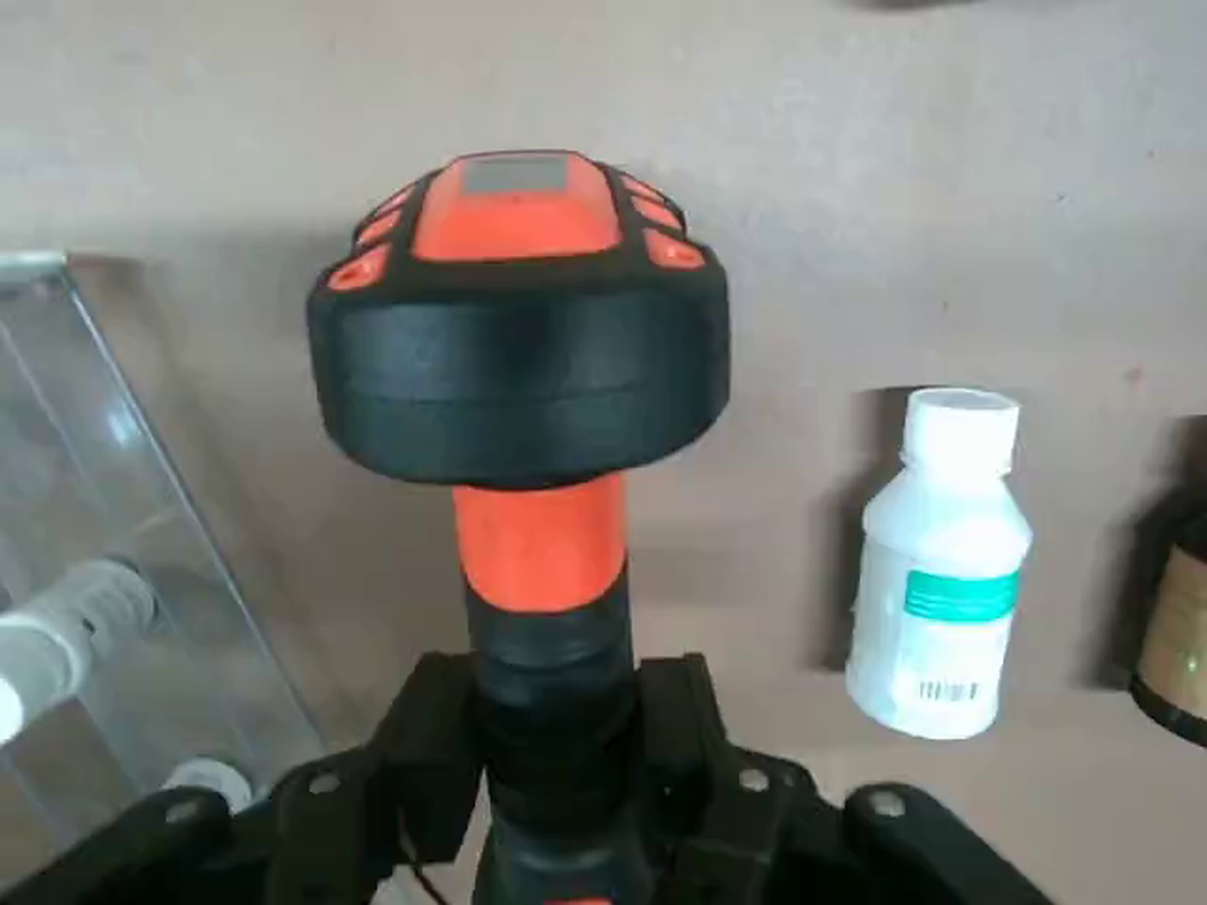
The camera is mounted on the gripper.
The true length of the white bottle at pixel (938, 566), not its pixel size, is 10.4 cm.
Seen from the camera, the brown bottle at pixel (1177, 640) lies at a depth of 22.6 cm.
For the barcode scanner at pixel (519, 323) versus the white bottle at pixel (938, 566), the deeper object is the white bottle.
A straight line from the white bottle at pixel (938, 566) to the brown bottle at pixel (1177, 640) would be 9.4 cm long.
